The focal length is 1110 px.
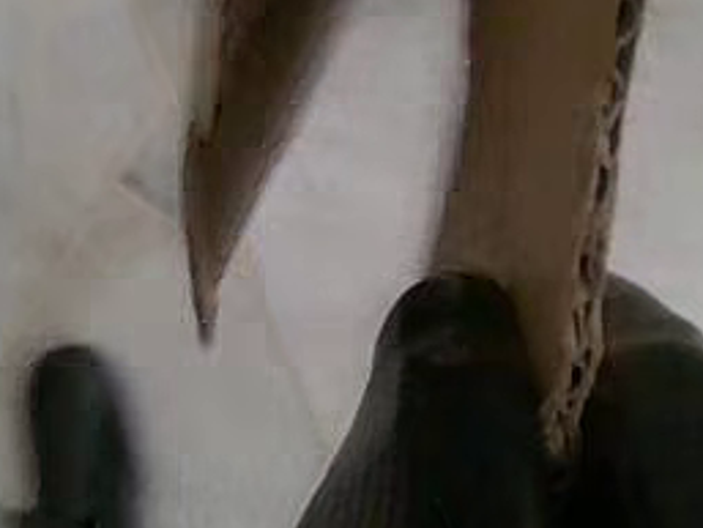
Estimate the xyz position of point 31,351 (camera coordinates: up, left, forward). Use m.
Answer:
(-0.056, 0.203, 0.703)

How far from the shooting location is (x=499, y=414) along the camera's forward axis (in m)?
0.065

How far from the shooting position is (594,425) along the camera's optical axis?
0.067 meters

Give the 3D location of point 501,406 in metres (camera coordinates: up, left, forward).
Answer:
(-0.008, -0.009, 0.066)

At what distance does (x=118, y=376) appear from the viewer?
0.691m

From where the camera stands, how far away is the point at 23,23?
0.713m

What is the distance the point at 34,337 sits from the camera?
70.3 cm

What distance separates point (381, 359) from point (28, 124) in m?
0.675

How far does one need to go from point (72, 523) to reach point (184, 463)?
80mm

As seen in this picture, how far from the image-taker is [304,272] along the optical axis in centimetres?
66.9

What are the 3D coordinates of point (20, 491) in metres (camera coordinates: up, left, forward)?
(-0.143, 0.208, 0.700)

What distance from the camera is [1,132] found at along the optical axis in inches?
28.03

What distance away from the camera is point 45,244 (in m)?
0.703

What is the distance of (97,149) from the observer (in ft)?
2.291

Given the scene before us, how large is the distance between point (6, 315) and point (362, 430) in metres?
0.676
